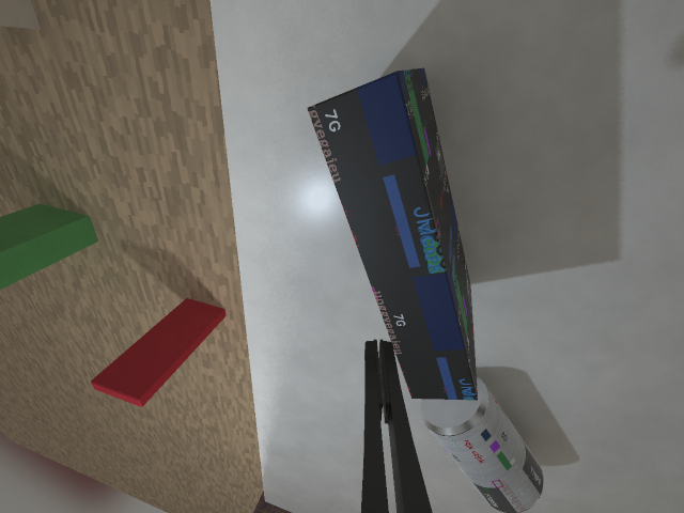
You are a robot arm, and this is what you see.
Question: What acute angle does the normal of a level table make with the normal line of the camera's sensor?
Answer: roughly 35 degrees

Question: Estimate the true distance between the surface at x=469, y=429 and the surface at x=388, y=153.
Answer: roughly 24.5 cm

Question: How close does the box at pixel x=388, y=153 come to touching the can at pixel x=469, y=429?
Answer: roughly 9.1 cm

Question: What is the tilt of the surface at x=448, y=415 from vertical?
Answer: roughly 0 degrees

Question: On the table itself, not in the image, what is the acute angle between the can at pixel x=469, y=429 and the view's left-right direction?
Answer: roughly 53 degrees

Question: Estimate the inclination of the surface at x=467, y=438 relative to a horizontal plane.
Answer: roughly 16 degrees

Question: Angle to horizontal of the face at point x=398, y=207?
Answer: roughly 0 degrees

